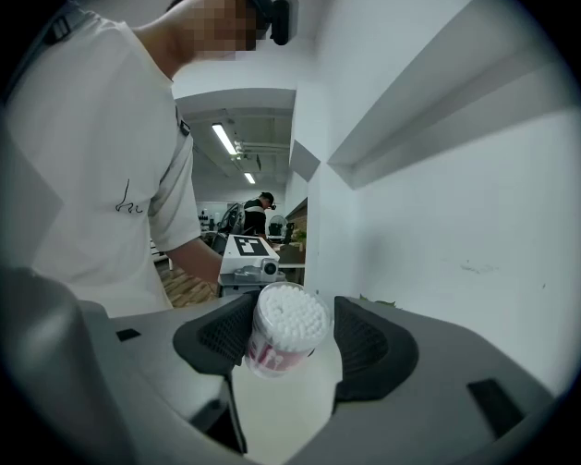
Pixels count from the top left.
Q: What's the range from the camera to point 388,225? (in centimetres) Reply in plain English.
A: Around 46.6 centimetres.
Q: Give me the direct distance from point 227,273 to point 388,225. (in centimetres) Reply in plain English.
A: Estimated: 54.6 centimetres.
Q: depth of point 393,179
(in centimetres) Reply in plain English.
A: 43.1 centimetres from the camera.
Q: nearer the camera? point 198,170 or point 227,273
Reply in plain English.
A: It's point 227,273.
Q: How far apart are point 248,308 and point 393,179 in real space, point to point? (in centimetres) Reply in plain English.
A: That's roughly 59.1 centimetres.
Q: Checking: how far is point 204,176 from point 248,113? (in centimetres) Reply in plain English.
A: roughly 329.5 centimetres
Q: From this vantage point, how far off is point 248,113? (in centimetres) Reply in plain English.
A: Maybe 198.8 centimetres.
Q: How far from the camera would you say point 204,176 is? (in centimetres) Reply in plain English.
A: The depth is 432.2 centimetres.
